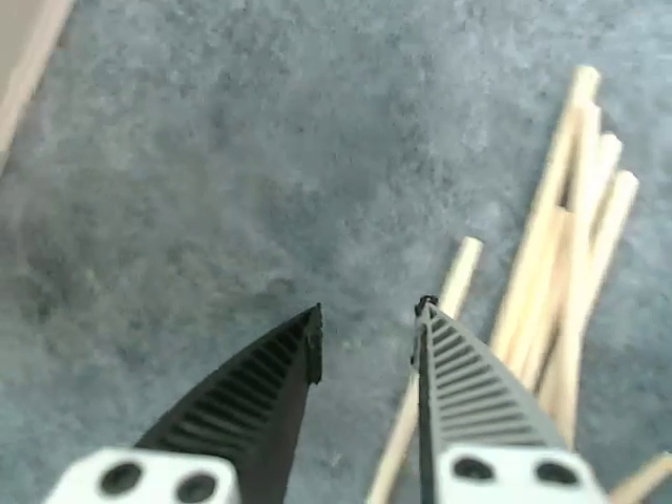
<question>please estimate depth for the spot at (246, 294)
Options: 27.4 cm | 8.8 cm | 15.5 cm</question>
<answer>15.5 cm</answer>
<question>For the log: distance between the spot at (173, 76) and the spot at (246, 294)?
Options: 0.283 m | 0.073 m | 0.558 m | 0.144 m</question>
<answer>0.073 m</answer>
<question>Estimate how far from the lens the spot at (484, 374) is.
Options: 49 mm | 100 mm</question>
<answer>100 mm</answer>
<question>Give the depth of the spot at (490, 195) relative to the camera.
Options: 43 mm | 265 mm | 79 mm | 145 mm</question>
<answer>145 mm</answer>
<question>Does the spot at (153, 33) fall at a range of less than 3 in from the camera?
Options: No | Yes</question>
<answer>No</answer>
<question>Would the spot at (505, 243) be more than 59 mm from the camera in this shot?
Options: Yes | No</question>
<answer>Yes</answer>
